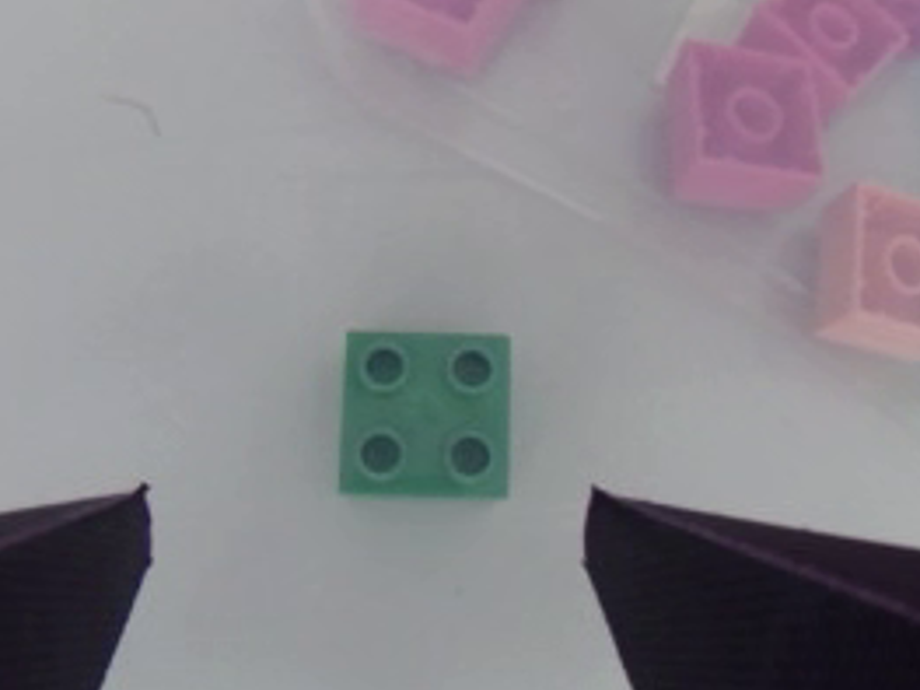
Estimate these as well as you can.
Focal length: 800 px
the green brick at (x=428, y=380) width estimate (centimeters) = 3.0
